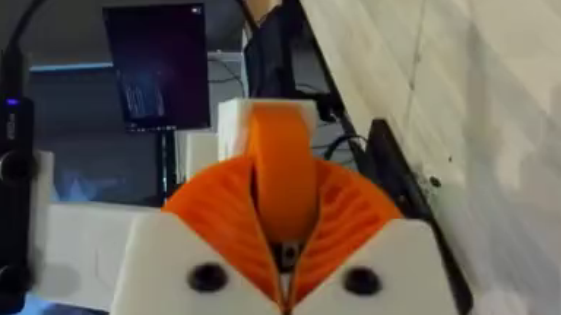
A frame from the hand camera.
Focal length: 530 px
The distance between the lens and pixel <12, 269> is 30.6 centimetres.
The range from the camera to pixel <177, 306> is 13.4 centimetres.
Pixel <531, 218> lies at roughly 30.5 centimetres from the camera.
